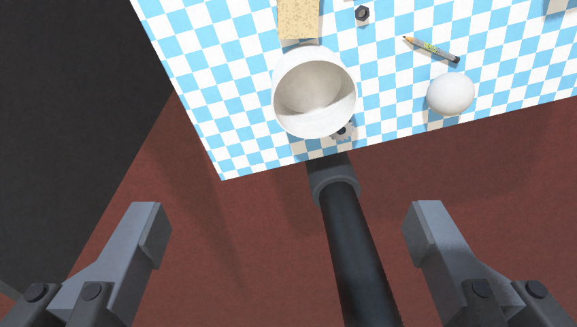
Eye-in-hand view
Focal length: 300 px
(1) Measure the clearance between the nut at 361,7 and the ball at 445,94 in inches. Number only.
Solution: 5.2
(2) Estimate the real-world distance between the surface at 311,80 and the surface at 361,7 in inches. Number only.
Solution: 4.3
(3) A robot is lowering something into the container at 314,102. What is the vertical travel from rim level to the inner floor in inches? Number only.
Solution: 2.6
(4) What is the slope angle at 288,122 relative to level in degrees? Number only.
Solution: 88
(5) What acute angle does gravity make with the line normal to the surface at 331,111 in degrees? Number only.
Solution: 87
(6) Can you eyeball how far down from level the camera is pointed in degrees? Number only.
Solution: 53
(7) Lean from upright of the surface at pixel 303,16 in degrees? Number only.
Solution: 90
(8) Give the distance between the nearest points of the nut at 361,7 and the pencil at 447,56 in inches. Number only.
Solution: 2.2
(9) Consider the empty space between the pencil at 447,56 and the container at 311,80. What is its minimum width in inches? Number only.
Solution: 3.3
